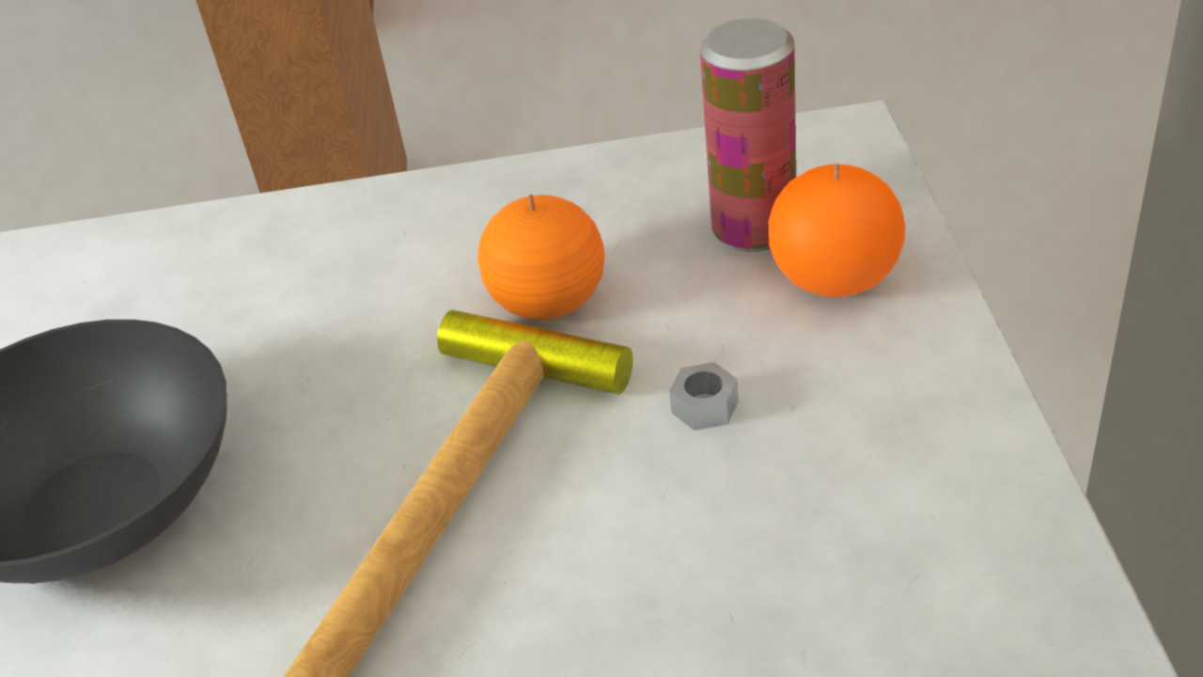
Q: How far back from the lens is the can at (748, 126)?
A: 76.6cm
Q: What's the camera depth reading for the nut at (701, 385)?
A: 73.7cm
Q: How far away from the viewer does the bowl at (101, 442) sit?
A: 75.6cm
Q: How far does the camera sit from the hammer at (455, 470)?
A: 68.6cm
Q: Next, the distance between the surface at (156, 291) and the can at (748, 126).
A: 39.1cm
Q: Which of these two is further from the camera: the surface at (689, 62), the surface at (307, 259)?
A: the surface at (689, 62)
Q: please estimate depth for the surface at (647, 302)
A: 80.5cm
